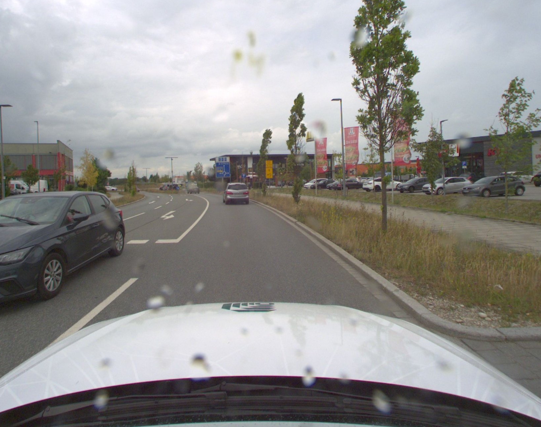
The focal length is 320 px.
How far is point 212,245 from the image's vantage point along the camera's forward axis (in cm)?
773

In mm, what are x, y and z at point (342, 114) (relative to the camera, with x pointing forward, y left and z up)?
(23007, -5051, 7062)

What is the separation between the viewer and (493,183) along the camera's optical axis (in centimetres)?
2344

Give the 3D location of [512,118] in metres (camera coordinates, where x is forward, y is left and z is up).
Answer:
(14.91, -10.65, 4.23)

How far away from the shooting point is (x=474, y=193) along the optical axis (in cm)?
2356

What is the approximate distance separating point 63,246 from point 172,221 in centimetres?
846

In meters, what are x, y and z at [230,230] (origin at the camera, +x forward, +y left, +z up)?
(10.15, 1.31, -0.52)

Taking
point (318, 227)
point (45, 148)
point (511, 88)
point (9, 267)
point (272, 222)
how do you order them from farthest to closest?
1. point (45, 148)
2. point (511, 88)
3. point (272, 222)
4. point (318, 227)
5. point (9, 267)

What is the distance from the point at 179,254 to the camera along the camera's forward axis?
22.3 ft

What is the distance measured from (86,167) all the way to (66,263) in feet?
152

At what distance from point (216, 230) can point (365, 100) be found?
229 inches

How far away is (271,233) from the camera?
9765mm

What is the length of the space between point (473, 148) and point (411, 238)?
1950 inches

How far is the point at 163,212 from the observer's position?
17.7m

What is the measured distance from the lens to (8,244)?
12.3 ft

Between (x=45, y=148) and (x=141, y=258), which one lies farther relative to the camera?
(x=45, y=148)

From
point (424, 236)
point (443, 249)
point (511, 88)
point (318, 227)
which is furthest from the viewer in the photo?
point (511, 88)

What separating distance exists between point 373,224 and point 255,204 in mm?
14950

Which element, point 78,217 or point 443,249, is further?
point 443,249

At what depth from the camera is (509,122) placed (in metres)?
14.5

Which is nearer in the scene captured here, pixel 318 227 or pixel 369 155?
pixel 318 227

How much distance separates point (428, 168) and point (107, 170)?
68.1m

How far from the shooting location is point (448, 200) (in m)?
24.0
